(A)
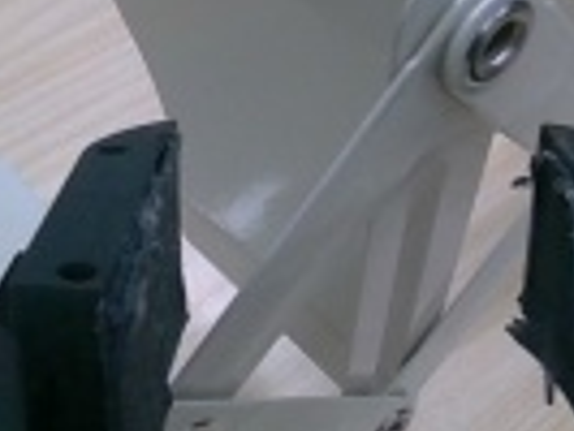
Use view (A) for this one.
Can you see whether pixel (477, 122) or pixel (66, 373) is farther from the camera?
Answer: Pixel (477, 122)
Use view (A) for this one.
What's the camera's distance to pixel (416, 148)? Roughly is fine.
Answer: 4 in
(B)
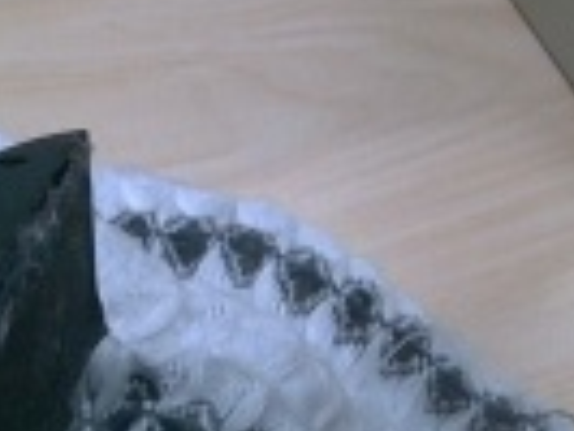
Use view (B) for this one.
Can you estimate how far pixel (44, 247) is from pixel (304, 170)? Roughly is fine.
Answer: 5 in
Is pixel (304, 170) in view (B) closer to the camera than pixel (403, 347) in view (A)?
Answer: No
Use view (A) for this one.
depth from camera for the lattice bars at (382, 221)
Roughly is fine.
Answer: 5 in
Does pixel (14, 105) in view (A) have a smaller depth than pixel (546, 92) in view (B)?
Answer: No
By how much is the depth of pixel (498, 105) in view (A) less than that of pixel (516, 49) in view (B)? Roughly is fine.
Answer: 5 in
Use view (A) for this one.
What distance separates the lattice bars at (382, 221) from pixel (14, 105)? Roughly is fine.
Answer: 8 in
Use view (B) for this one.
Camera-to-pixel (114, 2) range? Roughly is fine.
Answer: 9 in
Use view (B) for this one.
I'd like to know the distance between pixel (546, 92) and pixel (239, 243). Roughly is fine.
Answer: 4 in
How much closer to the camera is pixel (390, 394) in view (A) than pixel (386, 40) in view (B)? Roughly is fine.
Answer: 2 in
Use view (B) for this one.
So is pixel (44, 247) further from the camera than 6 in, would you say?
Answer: No
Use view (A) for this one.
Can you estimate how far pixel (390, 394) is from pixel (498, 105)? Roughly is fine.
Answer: 3 in
